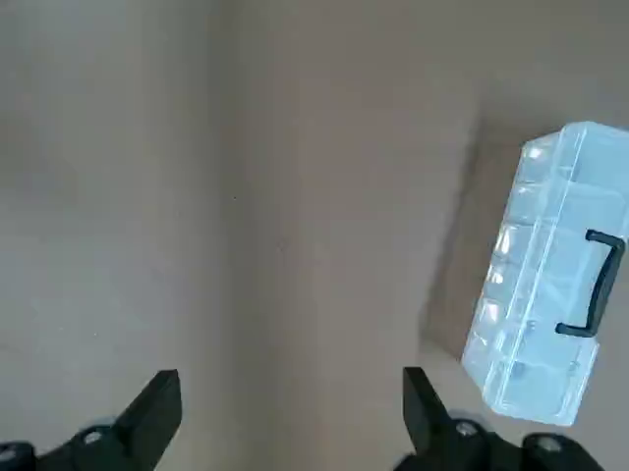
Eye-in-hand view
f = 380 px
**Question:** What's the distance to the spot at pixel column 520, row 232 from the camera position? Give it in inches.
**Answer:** I'd say 19.4 in.

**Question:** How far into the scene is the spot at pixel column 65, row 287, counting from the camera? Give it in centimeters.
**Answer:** It's 56.4 cm away.

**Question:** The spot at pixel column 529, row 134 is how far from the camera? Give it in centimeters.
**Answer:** 53.2 cm from the camera.

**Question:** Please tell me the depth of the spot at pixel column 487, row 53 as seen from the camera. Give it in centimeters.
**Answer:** Approximately 51.7 cm.

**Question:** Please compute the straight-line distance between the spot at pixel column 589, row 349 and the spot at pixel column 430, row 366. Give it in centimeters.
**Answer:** Somewhere around 20.6 cm.

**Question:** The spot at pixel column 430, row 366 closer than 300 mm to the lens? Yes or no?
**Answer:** no

